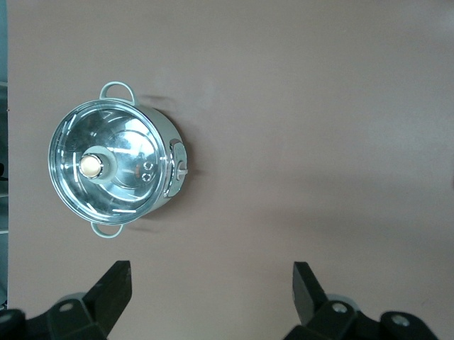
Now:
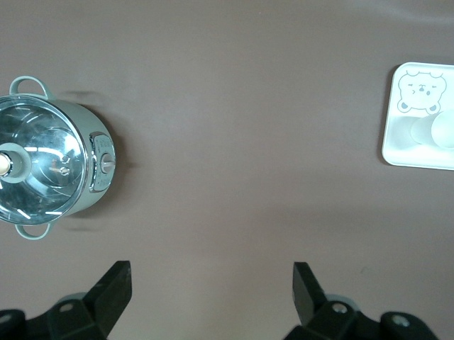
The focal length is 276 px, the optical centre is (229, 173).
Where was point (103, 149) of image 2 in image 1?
[180, 157]
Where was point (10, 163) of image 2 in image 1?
[101, 165]
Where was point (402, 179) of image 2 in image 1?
out of view
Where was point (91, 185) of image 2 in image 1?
[166, 191]
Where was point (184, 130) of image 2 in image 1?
[255, 142]
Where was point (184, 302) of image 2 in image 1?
[236, 312]
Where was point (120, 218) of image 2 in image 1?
[182, 223]
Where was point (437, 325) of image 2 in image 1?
out of view
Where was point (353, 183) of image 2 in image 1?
[425, 210]
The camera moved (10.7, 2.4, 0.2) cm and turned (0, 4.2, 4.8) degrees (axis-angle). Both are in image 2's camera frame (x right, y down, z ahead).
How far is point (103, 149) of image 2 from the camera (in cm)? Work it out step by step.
Match in image 1: (180, 157)
Lens distortion: small
Corrected for the turn = (180, 157) rotated by (0, -4.2, -4.8) degrees = (158, 162)
Parallax in x = 158 - 103 = 55 px
Pixels from centre = 158 - 229 = -71 px
Depth = (focal length · move right - pixels from centre · move ahead) / parallax = (276 · 10.7 - (-71) · 0.2) / 55 = (2953.2 - (-14.2)) / 55 = 2967.4 / 55 = 54.0 cm
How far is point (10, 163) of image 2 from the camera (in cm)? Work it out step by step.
Match in image 1: (101, 165)
Lens distortion: small
Corrected for the turn = (101, 165) rotated by (0, -4.2, -4.8) degrees = (75, 177)
Parallax in x = 75 - 10 = 65 px
Pixels from centre = 75 - 229 = -154 px
Depth = (focal length · move right - pixels from centre · move ahead) / parallax = (276 · 10.7 - (-154) · 0.2) / 65 = (2953.2 - (-30.8)) / 65 = 2984 / 65 = 45.9 cm
